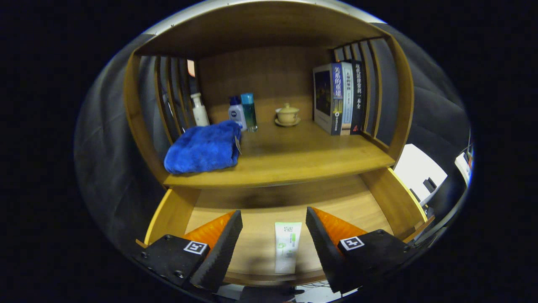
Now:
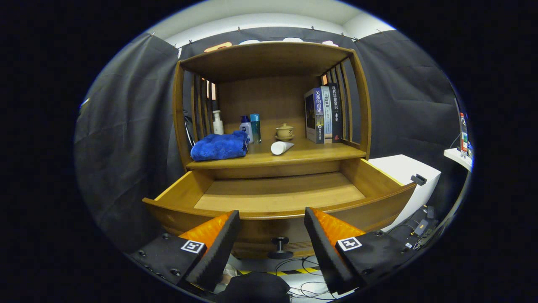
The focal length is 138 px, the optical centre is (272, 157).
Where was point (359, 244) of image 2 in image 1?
on the gripper
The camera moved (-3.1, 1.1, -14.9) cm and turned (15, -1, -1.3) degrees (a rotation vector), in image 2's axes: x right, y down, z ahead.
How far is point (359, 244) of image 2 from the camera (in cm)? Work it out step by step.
Match in image 1: it moves with the camera, so can't triangulate
Depth by eye: about 5.8 cm
